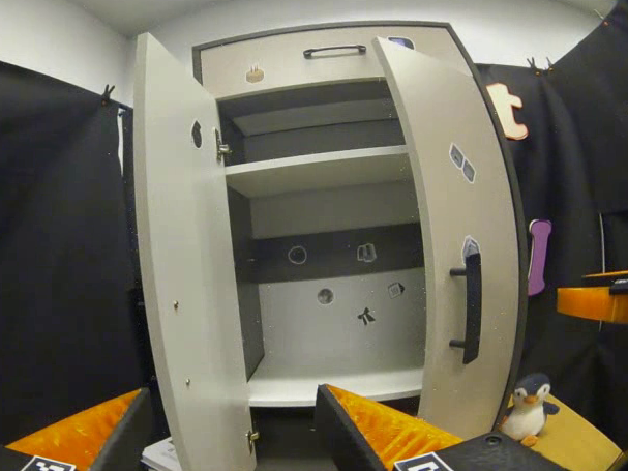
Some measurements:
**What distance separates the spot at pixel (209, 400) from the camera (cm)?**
32.4 cm.

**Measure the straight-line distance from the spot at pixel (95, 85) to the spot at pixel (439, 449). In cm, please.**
171.0 cm.

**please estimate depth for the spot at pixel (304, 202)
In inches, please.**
28.5 in.

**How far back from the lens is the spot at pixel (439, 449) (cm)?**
7.8 cm.

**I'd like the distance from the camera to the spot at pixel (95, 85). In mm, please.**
1153 mm.

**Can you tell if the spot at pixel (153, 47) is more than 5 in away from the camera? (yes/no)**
Yes.

